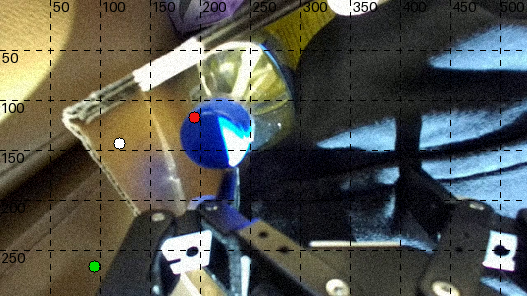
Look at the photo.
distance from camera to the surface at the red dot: 5.0 in
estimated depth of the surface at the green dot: 5.3 in
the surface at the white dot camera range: 4.8 in
